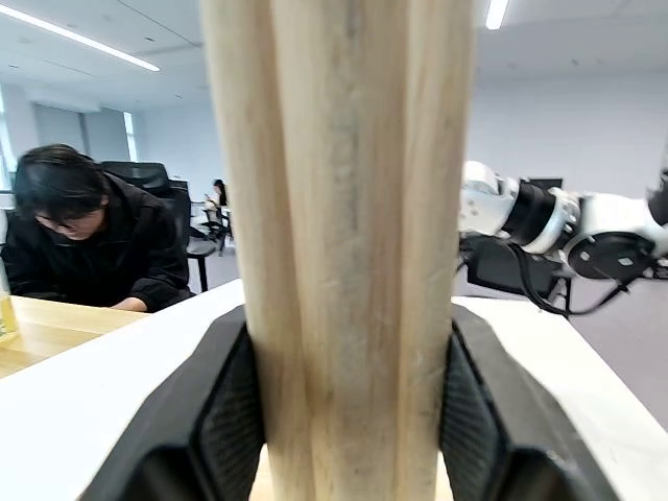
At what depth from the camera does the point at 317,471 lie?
7.8 centimetres

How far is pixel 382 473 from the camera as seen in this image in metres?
0.078

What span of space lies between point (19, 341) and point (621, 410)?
77.7cm

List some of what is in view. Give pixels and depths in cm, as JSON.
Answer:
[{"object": "leg", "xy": [344, 209], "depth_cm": 6.0}]

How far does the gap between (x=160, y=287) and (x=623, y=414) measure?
119.9cm

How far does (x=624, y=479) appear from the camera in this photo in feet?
0.800

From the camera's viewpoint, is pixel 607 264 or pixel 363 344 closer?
pixel 363 344

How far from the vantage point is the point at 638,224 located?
26.5 centimetres

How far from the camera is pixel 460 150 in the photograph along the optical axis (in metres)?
0.059

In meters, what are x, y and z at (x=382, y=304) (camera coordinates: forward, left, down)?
(0.064, -0.008, 0.006)

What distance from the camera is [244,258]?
65 mm

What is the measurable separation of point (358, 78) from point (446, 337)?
5.2 cm

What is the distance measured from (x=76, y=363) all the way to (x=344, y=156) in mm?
471

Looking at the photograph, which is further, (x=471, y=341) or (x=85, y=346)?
(x=85, y=346)

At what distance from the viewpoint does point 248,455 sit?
0.069 meters

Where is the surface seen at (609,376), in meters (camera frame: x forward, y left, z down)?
(0.391, -0.326, 0.124)

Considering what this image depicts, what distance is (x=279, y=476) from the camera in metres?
0.082

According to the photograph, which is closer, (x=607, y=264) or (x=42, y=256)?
(x=607, y=264)
